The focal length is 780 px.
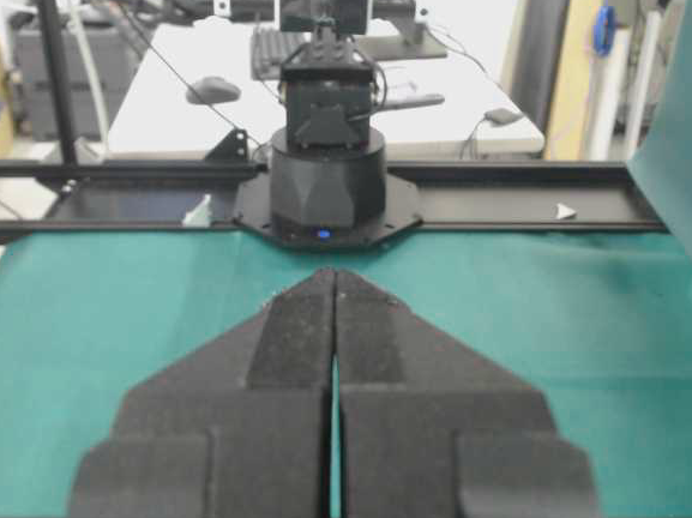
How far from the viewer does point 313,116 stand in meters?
0.75

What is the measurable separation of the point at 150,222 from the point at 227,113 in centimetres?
41.2

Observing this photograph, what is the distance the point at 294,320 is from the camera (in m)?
0.12

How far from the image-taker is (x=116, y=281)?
28.29 inches

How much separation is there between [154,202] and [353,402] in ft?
2.65

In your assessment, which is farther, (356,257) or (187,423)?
(356,257)

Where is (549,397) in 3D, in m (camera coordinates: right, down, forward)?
(0.153, 0.104, 0.585)

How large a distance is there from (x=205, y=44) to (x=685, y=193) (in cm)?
107.1

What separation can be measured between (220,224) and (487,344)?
0.32m

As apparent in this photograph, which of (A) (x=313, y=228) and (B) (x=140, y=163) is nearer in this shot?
(A) (x=313, y=228)

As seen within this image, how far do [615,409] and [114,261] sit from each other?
0.47 meters

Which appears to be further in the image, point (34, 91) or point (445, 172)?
point (34, 91)

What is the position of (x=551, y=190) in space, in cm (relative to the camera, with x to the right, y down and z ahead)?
(24.1, -8.1, 92.1)

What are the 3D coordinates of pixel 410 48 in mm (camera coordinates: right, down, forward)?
(127, -413, 1534)

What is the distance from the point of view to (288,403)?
0.09 metres

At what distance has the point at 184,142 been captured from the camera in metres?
1.09

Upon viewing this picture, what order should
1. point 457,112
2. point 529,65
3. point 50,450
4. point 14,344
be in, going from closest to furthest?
1. point 50,450
2. point 14,344
3. point 457,112
4. point 529,65

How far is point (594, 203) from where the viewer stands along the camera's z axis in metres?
0.89

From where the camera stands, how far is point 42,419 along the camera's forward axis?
554 mm

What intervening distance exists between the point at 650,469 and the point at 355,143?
0.41 m

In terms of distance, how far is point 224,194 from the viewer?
2.925ft

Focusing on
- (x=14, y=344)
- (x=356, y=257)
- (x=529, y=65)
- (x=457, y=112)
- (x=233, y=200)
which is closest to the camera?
(x=14, y=344)

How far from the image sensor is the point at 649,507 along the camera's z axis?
49.1 cm
